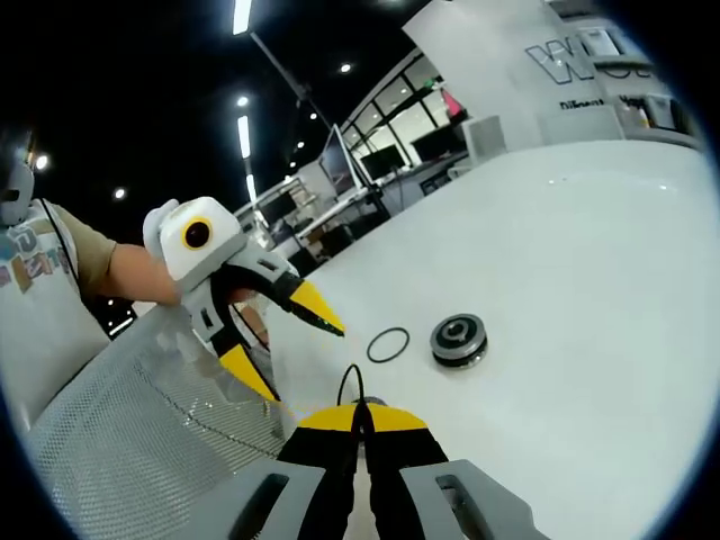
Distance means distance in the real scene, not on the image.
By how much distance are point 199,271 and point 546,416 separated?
10.64 inches

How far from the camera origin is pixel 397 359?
198 mm

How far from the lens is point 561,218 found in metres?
0.223

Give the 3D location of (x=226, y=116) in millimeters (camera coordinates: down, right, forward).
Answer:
(-1966, -1568, 1883)

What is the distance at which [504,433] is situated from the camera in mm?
95

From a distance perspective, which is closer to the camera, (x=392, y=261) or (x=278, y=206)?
(x=392, y=261)

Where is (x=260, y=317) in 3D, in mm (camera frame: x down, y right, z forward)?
(162, -530, 1150)

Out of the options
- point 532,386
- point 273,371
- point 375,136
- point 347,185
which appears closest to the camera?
point 532,386

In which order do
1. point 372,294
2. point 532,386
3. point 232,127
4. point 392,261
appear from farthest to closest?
point 232,127 → point 392,261 → point 372,294 → point 532,386

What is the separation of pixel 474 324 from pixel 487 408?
0.063 meters

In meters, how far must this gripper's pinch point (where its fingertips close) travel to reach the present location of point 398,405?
0.043

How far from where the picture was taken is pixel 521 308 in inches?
6.43

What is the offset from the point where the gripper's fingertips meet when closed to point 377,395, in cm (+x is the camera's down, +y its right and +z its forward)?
(2.4, 0.8, 4.8)

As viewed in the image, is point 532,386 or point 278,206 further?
point 278,206

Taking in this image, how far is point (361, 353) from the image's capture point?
0.750 ft

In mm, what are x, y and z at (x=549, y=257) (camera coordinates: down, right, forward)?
(-31, 192, 188)

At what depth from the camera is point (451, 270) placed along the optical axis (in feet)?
0.895

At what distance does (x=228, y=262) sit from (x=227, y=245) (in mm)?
16

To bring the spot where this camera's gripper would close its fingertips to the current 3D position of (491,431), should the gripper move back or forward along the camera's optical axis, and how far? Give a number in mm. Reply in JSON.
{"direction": "back", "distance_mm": 24}

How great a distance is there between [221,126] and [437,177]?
2.532 meters

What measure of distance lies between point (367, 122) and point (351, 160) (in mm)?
3591

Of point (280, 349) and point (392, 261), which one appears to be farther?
point (392, 261)

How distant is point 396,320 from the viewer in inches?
9.79

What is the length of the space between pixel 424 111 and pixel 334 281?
128.43 inches

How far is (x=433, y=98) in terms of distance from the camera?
7.442 ft

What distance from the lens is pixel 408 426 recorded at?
7.9cm

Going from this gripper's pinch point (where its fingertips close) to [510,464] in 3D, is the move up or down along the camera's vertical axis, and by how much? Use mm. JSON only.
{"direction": "down", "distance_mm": 29}
